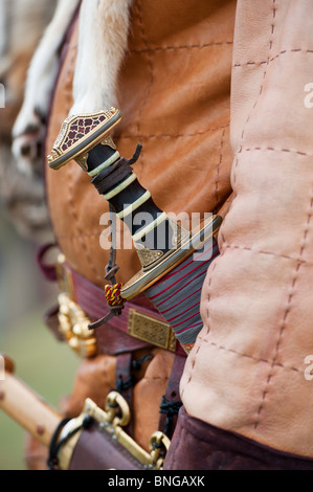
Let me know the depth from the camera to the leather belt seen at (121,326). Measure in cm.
72.2 cm
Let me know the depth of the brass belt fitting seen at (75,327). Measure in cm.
78.7 cm
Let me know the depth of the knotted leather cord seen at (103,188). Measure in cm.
59.5 cm
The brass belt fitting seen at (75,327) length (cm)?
6.2 cm
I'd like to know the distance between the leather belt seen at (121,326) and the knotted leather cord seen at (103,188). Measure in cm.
16.4 cm
